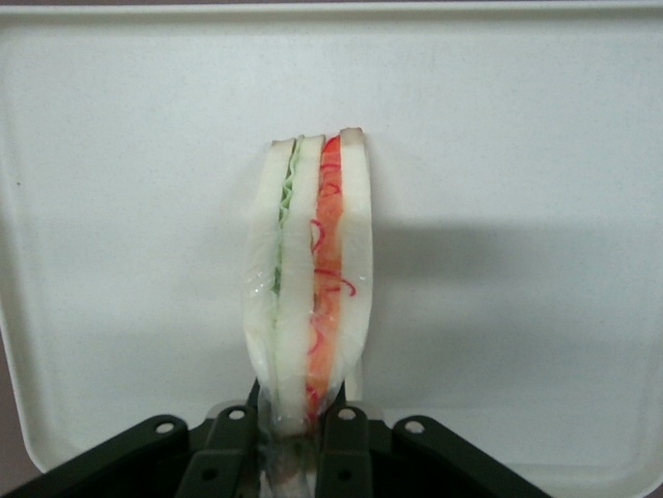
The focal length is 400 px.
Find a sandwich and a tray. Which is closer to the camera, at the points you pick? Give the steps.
Sandwich: pixel (309, 280), depth ~ 14.0 cm
Tray: pixel (539, 156), depth ~ 20.1 cm
Depths: 14.0 < 20.1
Closer: sandwich
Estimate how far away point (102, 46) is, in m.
0.198
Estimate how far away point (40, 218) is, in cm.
21.9
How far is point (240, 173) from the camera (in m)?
0.209
